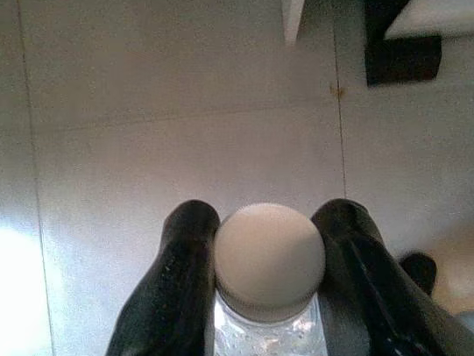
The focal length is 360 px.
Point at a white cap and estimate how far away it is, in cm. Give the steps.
Pixel: (269, 252)
Edges: (269, 203), (269, 321)
Size in the image = 321 - 203 = 118 px
Actual size ≈ 2.9 cm
Distance = focal length × actual size / size in the image = 360 × 2.9 / 118 = 8.8 cm
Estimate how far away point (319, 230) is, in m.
0.09
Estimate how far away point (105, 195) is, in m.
0.68
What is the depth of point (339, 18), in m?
0.62
